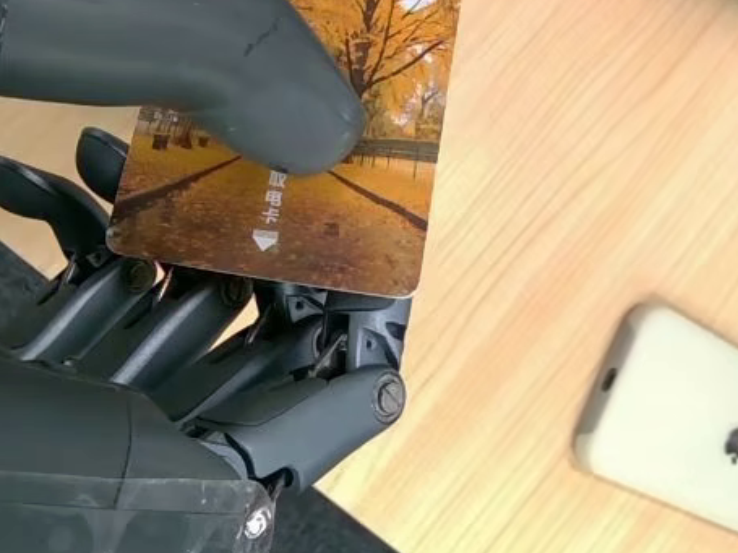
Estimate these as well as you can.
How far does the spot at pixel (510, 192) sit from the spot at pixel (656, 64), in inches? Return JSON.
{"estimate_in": 3.7}
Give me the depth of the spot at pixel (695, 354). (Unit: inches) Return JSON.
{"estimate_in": 13.2}
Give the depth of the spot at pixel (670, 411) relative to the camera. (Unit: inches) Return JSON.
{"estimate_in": 13.1}
